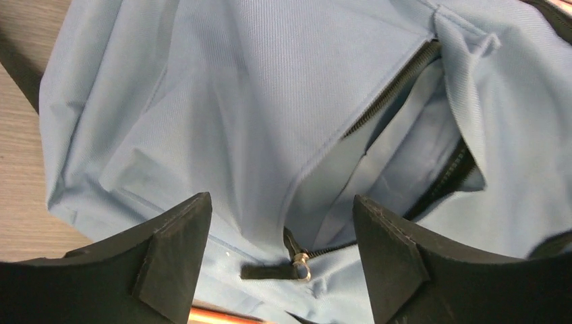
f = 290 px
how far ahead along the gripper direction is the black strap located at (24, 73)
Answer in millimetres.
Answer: 125 millimetres.
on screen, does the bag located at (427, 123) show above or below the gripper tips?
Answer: Above.
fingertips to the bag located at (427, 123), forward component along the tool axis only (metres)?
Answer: 0.075 metres.
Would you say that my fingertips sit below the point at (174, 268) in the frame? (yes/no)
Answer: No.
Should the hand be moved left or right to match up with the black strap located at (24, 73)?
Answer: Left.
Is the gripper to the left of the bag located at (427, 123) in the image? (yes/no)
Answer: Yes.
